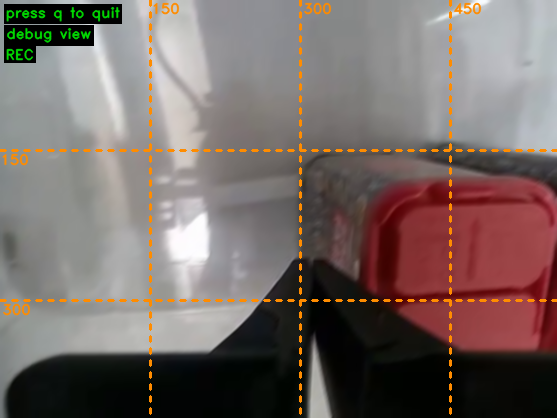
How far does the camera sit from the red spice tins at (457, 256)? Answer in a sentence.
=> The scene depth at the red spice tins at (457, 256) is 0.090 m.
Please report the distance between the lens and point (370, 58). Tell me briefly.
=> The distance from the camera to point (370, 58) is 0.159 m.
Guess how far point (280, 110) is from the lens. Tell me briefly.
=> The distance between the lens and point (280, 110) is 0.159 m.
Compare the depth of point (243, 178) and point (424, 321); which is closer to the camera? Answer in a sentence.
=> Checking point (243, 178) against point (424, 321), the one with less depth is point (424, 321).
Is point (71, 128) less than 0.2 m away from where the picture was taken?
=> Yes
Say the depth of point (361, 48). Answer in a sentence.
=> In this image, the depth of point (361, 48) is roughly 0.158 m.
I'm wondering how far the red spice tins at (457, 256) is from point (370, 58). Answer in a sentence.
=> The red spice tins at (457, 256) lie at a distance from point (370, 58) of about 0.102 m.
